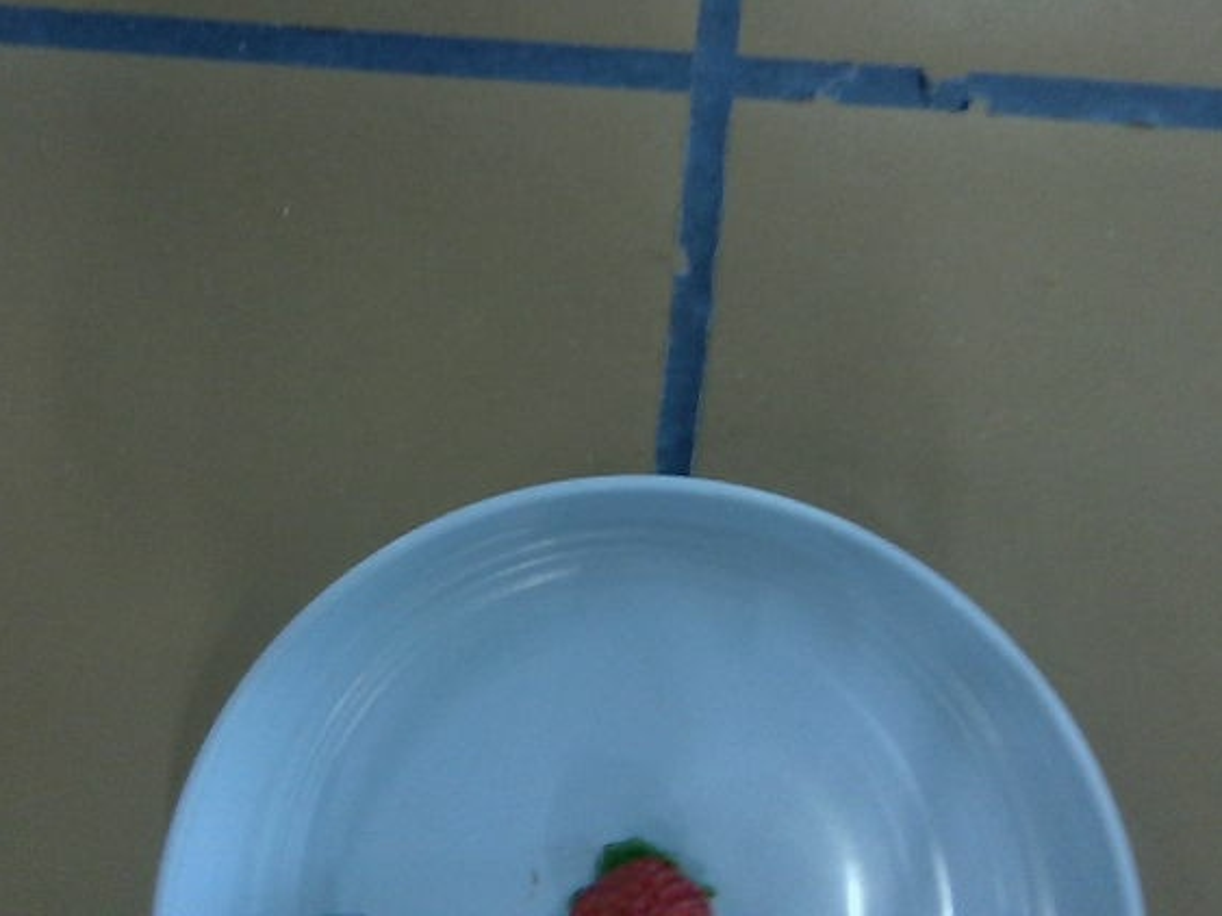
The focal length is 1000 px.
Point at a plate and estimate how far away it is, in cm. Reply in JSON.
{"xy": [689, 665], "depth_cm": 22.3}
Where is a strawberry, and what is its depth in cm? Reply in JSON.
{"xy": [641, 882], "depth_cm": 21.9}
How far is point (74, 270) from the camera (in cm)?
23.9
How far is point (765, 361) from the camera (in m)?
0.229
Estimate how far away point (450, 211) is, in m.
0.234
